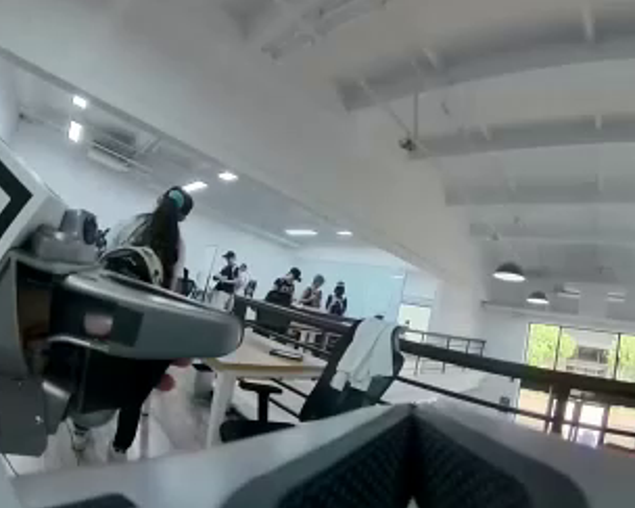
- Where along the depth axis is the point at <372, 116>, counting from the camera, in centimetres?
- Depth: 407.0 centimetres.
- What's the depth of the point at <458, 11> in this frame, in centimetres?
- I'd say 225.9 centimetres.
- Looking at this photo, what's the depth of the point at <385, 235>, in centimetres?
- Looks like 485.7 centimetres.
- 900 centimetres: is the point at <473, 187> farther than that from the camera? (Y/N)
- N
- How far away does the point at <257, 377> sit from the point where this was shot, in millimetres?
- About 1803 millimetres.
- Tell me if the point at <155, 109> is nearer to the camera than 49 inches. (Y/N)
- N
